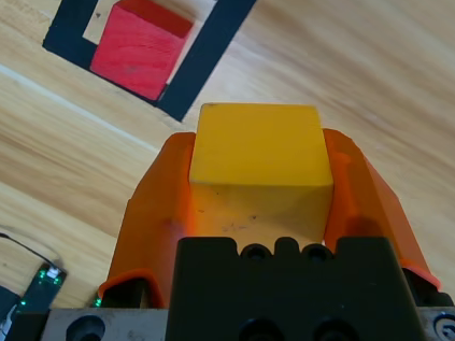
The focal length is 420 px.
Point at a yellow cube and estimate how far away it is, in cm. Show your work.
Location: (258, 176)
Endpoints: (189, 175), (330, 175)
Apparent span = 330 - 189 = 141 px
True span ≈ 4.0 cm
Depth = focal length * true span / apparent span = 420 * 4.0 / 141 = 11.9 cm
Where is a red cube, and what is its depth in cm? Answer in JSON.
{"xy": [144, 37], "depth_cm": 22.0}
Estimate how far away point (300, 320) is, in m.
0.067
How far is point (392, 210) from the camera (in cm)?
10.4
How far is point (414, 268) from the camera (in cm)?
8.9
